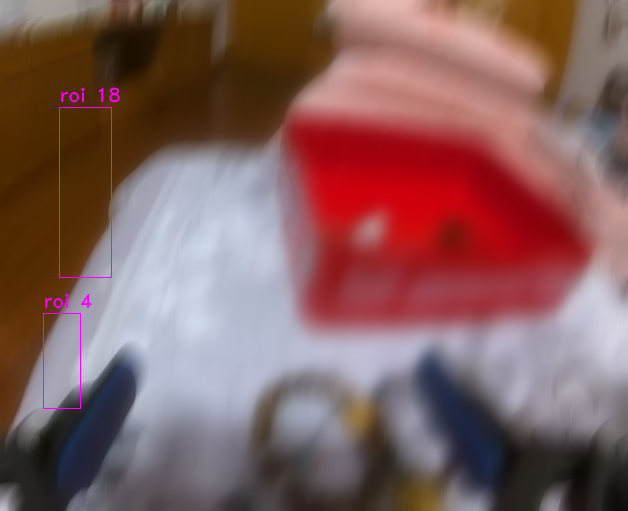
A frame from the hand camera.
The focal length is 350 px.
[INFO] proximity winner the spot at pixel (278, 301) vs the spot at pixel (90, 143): the spot at pixel (278, 301)
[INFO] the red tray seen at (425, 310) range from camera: 220 millimetres
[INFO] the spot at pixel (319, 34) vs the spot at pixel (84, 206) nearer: the spot at pixel (84, 206)
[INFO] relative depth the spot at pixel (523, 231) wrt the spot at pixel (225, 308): 110 millimetres
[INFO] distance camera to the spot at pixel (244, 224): 292 millimetres
